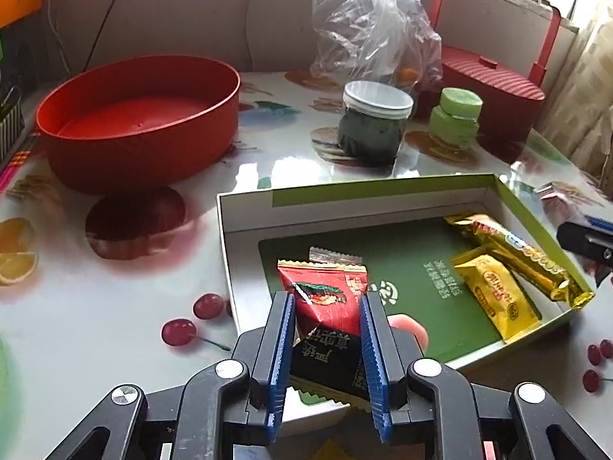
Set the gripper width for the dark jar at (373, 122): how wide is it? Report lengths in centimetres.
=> Approximately 6.5 centimetres.
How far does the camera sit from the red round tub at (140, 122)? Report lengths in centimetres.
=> Looks like 33.8 centimetres.
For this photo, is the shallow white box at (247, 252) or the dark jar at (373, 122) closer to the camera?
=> It's the shallow white box.
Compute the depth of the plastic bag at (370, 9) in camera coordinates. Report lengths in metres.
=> Roughly 0.366 metres from the viewpoint.
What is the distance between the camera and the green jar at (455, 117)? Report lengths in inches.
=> Estimated at 14.6 inches.
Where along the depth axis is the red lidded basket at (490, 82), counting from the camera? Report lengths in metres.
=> 0.418 metres, roughly.
